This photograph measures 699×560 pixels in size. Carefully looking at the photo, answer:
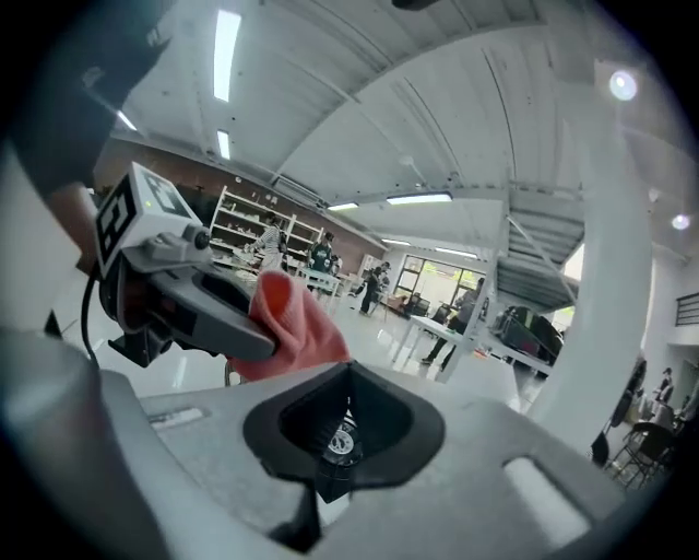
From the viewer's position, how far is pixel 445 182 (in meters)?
2.135

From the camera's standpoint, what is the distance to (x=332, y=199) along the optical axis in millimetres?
4314

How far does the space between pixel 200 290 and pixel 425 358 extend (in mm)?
3307

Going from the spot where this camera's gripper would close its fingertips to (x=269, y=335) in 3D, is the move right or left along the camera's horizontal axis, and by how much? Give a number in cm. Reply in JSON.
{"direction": "left", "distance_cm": 5.2}

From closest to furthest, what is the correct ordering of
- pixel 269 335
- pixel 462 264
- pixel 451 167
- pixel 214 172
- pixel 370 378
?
pixel 370 378, pixel 269 335, pixel 451 167, pixel 214 172, pixel 462 264

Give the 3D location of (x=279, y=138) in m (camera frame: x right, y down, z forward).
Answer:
(-1.220, -2.396, 2.076)

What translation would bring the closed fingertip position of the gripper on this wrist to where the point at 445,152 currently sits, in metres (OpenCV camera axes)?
(1.183, -1.697, 1.486)

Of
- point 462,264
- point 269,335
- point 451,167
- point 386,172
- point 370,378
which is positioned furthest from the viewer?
point 462,264

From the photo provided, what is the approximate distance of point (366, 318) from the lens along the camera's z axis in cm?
402.0

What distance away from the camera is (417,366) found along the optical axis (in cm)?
238.2

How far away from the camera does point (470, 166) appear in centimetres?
160.9

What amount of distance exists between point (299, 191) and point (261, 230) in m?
1.460

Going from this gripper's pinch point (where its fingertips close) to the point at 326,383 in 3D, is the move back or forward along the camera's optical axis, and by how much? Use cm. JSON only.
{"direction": "back", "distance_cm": 2.4}

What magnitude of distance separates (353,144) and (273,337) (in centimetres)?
287.8

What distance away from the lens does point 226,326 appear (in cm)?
8.7

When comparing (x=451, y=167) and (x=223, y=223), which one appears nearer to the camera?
(x=451, y=167)

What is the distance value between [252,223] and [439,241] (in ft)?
16.198

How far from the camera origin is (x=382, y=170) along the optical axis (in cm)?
246.3

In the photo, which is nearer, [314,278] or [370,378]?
[370,378]

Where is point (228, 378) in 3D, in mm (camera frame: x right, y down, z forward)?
(-393, 308, 403)

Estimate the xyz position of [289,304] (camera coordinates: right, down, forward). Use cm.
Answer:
(-4.5, 1.6, 11.2)

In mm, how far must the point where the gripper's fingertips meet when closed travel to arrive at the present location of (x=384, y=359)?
2565

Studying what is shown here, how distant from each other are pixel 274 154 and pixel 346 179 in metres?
1.552

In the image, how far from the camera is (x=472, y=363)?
1366 millimetres

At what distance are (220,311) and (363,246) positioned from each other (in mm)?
5305

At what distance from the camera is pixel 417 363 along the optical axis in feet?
8.177

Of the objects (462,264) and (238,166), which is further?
(462,264)
